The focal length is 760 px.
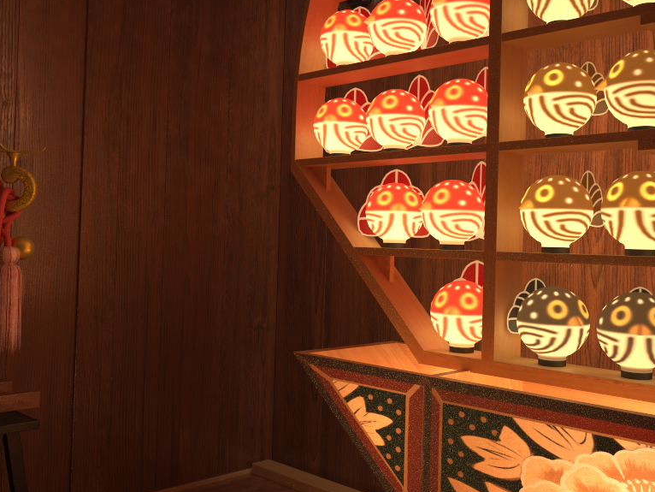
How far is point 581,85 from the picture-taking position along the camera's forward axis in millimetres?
1408

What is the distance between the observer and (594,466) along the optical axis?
1222 millimetres

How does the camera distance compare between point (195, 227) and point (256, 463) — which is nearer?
point (195, 227)

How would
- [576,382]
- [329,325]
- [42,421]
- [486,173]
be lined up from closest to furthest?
[576,382] → [486,173] → [42,421] → [329,325]

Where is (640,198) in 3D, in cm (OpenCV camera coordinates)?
(54, -8, 129)

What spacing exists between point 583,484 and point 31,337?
5.51 ft

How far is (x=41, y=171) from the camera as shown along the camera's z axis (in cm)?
229

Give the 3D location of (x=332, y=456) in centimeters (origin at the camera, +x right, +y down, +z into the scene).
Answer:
(2, 75, 272)

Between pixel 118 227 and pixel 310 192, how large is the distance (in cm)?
86

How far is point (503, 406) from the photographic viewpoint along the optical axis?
4.42ft

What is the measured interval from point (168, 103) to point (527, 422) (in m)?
1.75

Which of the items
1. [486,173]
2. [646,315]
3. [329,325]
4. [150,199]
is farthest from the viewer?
[329,325]

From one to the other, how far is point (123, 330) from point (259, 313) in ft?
1.86

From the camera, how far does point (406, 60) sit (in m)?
1.69

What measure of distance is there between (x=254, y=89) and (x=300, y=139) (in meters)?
0.97

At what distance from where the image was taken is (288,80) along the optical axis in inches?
115

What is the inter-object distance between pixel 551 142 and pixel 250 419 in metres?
1.83

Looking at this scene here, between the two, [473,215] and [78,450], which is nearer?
[473,215]

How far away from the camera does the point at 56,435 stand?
2349 millimetres

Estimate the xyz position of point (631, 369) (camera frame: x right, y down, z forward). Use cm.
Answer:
(54, 22, 134)

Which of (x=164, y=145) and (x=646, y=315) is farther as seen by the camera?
(x=164, y=145)

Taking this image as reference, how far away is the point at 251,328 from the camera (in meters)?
2.87

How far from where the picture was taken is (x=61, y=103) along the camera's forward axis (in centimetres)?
233
